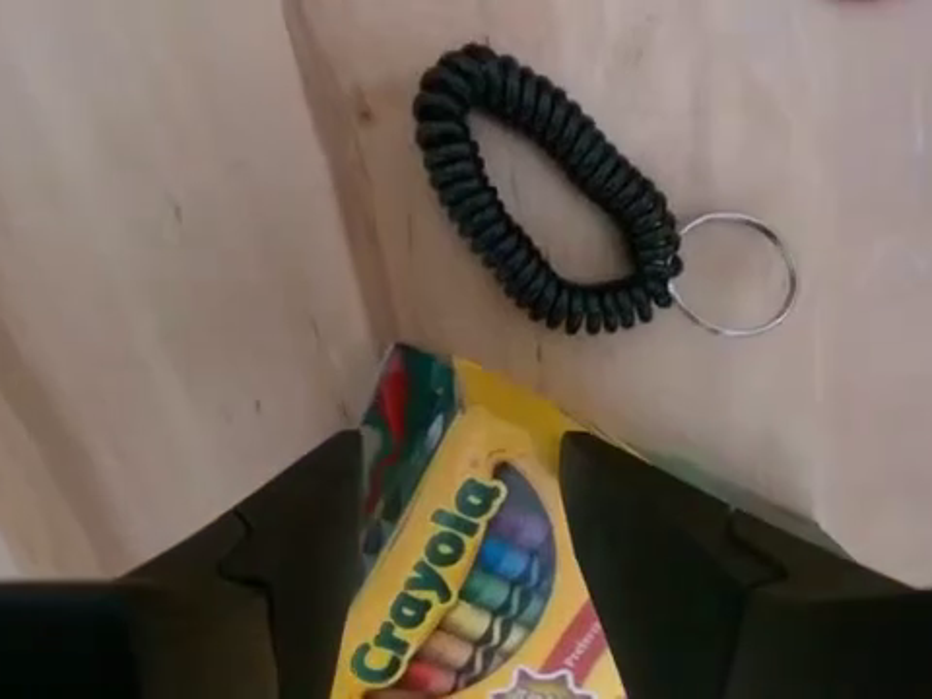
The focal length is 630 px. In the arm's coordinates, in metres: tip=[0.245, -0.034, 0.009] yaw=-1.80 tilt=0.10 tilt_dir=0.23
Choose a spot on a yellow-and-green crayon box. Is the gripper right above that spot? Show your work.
Yellow-and-green crayon box: at (461, 564)
Where the gripper would land: (466, 464)
Error right in the image ~ -0.001 m
Error up in the image ~ -0.019 m
Image right, in the arm's axes = (cos(yaw), sin(yaw)) = (cos(-1.80), sin(-1.80)) = (-0.227, -0.974)
Image up, in the arm's axes = (-sin(yaw), cos(yaw)) = (0.974, -0.227)
Move = error right * image right + error up * image up = -0.001 * (-0.227, -0.974) + (-0.019) * (0.974, -0.227) = (-0.018, 0.005) m
Goal = tip + move = (0.245, -0.034) + (-0.018, 0.005) = (0.227, -0.029) m
Distance to move = sqrt((-0.018)**2 + 0.005**2) = 0.019 m
Lined up (within 0.02 m)? 0.019 < 0.02, so yes
